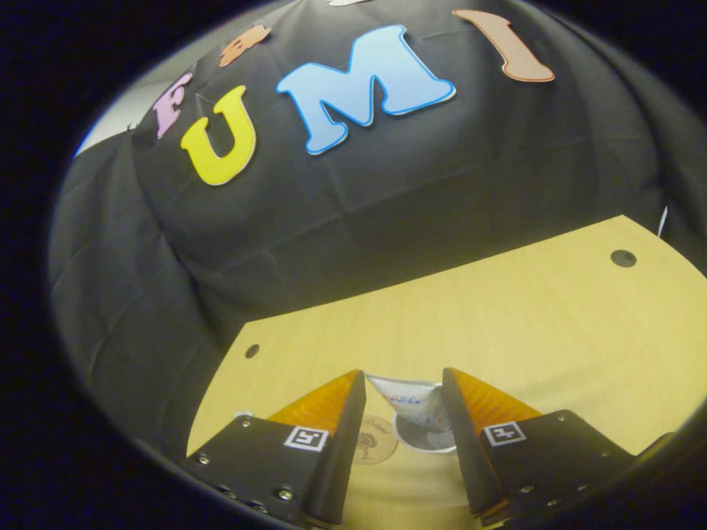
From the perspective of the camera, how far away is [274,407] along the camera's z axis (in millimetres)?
305

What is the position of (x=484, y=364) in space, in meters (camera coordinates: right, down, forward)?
(0.151, 0.137, 0.228)

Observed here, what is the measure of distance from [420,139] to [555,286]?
402 millimetres

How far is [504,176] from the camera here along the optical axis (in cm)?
38.9

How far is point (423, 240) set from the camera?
0.52m

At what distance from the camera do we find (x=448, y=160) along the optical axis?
41.2 cm

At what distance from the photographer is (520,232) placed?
436mm

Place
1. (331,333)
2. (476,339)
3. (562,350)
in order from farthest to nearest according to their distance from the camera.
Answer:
(331,333) > (476,339) > (562,350)

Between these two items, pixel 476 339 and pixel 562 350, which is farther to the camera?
pixel 476 339

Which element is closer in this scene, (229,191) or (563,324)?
(563,324)

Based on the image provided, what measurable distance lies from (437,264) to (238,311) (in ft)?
2.50

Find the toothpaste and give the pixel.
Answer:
(411,401)

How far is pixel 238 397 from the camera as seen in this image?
35.6 cm

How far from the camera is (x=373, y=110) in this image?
1.328 ft

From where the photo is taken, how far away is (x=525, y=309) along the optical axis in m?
0.26

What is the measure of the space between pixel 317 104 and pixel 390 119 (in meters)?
0.18

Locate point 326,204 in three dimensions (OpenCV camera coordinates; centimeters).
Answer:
(-6.8, -16.4, 55.1)

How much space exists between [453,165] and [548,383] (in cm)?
46.0
